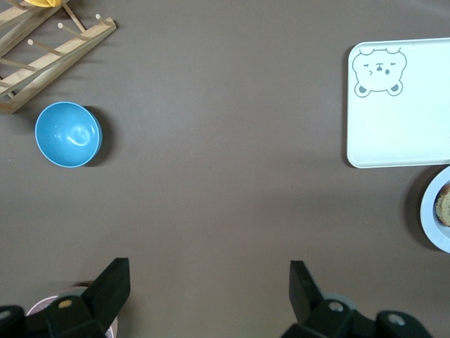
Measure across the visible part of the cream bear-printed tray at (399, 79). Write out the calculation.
True span ≈ 26.5 cm
Edge pixels: (398, 41), (398, 165)
Span in pixels = 165 - 41 = 124 px
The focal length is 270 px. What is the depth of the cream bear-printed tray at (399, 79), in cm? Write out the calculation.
Distance = focal length * true span / span in pixels = 270 * 26.5 / 124 = 57.7 cm
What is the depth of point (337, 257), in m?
0.64
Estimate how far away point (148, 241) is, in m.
0.64
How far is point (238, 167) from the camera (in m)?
0.62
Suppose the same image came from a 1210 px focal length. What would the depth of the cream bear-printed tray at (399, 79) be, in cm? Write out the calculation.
Distance = focal length * true span / span in pixels = 1210 * 26.5 / 124 = 258.6 cm
